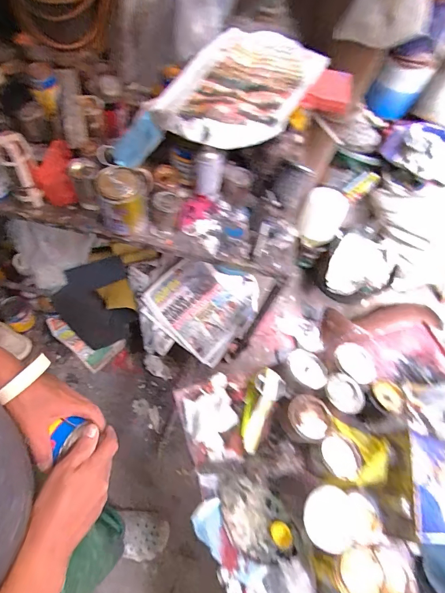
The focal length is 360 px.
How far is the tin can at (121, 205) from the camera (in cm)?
84.3
